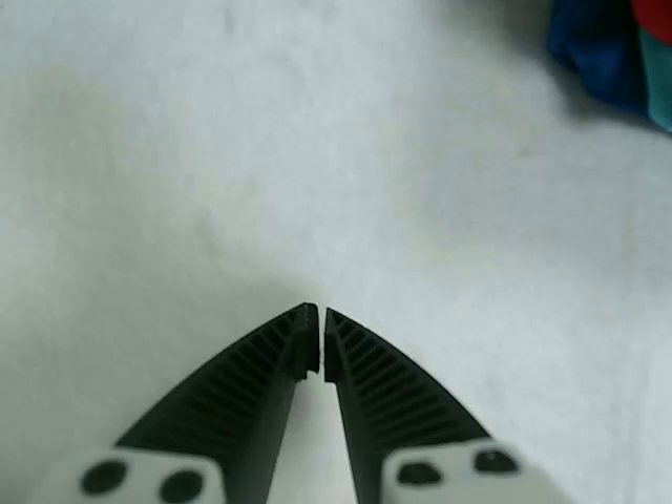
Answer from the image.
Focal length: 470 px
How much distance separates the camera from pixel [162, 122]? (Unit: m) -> Approximately 0.141 metres.
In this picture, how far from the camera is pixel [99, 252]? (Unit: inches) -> Looks like 5.4 inches.
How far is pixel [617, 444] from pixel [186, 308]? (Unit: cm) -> Estimated: 12.6 centimetres.
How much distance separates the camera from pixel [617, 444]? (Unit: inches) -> 5.2 inches.
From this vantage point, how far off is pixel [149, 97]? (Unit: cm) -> That's 14.2 centimetres.
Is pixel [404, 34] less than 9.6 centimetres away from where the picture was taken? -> no
